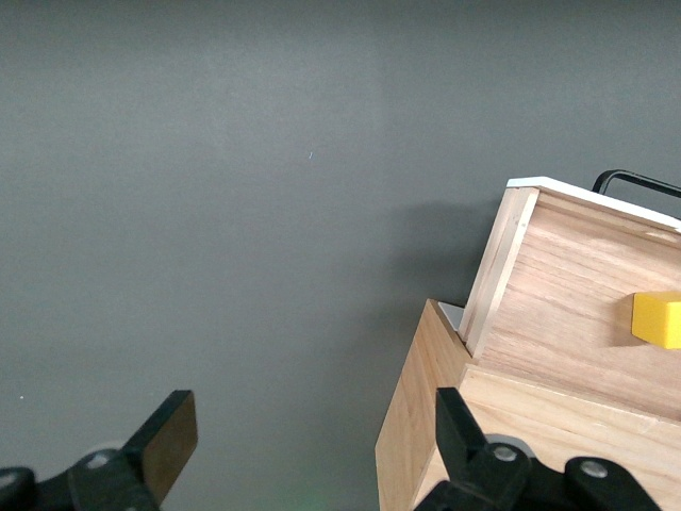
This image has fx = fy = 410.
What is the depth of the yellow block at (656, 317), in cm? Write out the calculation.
True size ~ 5.6 cm
Opposite edges: (656, 292), (656, 344)
Apparent size = 344 - 292 = 52 px
Distance from the camera = focal length * true size / apparent size = 410 * 5.6 / 52 = 44.2 cm
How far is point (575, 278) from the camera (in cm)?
45.3
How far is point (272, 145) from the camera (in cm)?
54.2
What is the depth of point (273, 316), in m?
0.599
